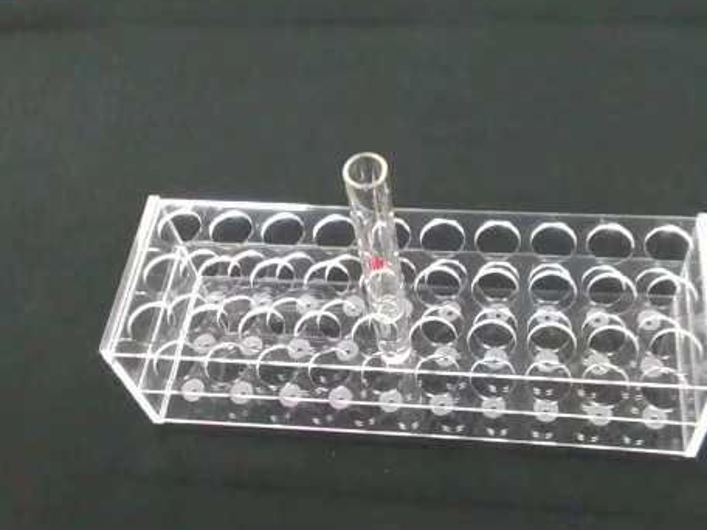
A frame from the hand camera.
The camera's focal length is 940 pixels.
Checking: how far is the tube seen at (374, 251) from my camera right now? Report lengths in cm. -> 36.8cm from the camera.
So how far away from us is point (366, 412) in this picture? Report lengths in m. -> About 0.446m from the camera.
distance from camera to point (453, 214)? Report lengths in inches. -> It's about 16.6in away.
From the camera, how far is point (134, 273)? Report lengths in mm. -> It's 418mm away.
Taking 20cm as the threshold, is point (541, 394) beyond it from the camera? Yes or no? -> yes
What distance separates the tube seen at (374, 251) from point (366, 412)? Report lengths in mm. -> The distance is about 108mm.
